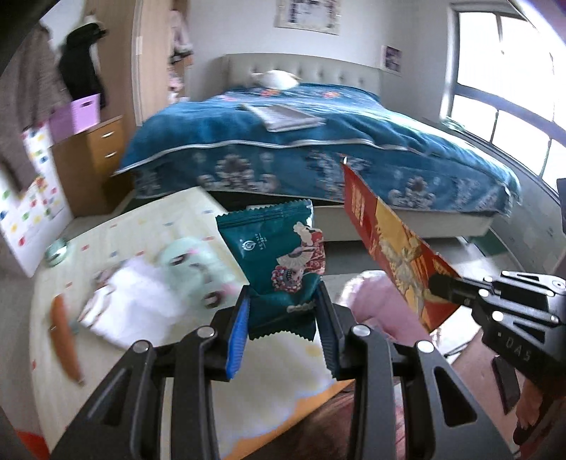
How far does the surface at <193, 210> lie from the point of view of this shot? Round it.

41cm, roughly.

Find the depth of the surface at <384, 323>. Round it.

About 55cm from the camera.

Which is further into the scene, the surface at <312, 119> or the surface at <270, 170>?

The surface at <270, 170> is deeper.

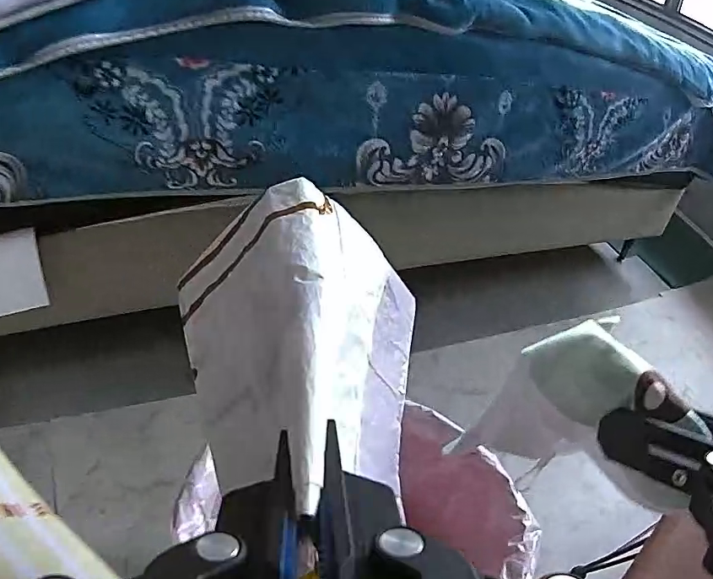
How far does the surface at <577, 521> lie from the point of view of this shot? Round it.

68cm, roughly.

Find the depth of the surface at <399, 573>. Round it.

About 7cm from the camera.

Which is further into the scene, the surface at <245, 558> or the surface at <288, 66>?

The surface at <288, 66> is deeper.

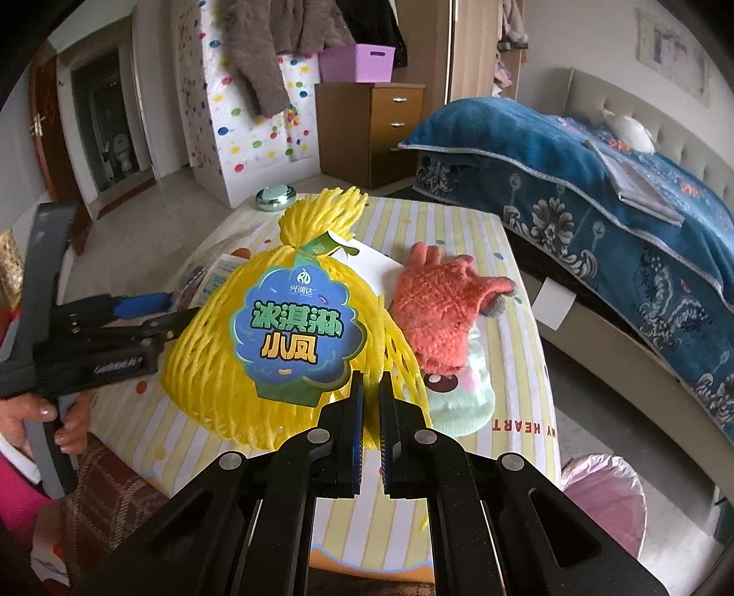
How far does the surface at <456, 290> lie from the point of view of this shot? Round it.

25cm, roughly.

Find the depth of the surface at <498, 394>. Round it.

About 21cm from the camera.

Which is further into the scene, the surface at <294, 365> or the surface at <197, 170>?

The surface at <197, 170> is deeper.

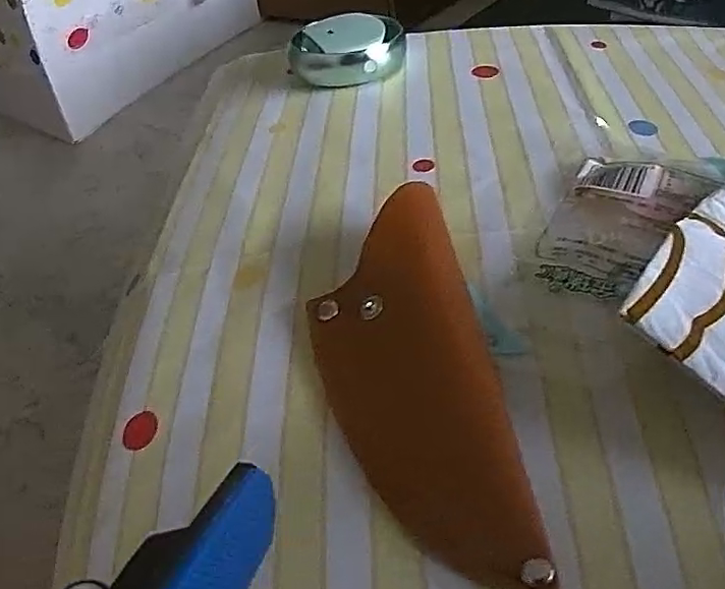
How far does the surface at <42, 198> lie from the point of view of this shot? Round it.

119cm, roughly.

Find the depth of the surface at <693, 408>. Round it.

About 17cm from the camera.

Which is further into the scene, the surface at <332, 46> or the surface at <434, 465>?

The surface at <332, 46> is deeper.

